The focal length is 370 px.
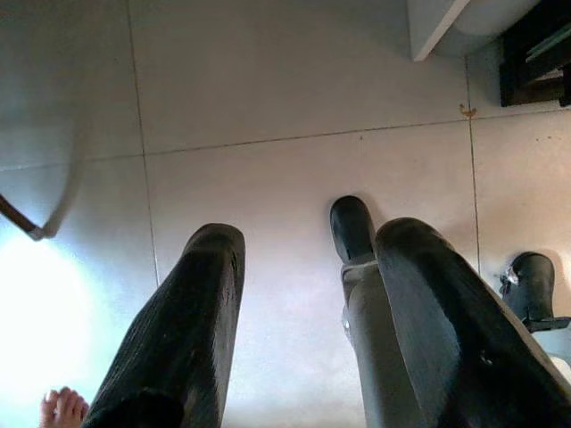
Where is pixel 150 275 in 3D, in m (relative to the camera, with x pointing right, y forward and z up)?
(-0.254, 0.667, -0.115)

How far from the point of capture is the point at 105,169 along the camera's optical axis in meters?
0.651

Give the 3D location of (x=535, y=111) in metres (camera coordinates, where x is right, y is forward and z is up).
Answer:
(0.406, 0.589, 0.167)

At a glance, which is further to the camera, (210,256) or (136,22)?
(136,22)

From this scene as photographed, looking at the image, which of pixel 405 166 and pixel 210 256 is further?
pixel 405 166

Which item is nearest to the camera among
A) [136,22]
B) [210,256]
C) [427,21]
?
[210,256]

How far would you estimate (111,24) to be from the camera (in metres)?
0.628

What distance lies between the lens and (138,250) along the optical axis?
2.179 ft

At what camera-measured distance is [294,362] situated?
662mm

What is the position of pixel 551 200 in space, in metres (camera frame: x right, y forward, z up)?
(0.438, 0.596, 0.022)

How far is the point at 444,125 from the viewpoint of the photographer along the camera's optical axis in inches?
23.91

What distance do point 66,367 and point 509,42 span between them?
97.0cm

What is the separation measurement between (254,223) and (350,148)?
21.2 cm

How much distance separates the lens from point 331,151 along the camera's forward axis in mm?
625

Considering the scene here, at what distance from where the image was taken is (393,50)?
602 millimetres

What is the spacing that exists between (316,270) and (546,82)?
0.472 meters

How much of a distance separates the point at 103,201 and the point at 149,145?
5.27 inches

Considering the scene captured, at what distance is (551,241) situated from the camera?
600 mm

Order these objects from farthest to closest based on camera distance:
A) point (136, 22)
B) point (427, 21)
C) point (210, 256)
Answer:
point (136, 22) → point (427, 21) → point (210, 256)

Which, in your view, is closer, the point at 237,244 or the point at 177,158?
the point at 237,244

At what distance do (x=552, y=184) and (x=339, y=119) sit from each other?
0.368 metres

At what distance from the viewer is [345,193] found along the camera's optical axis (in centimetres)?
62.9

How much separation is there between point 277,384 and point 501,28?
0.670 m
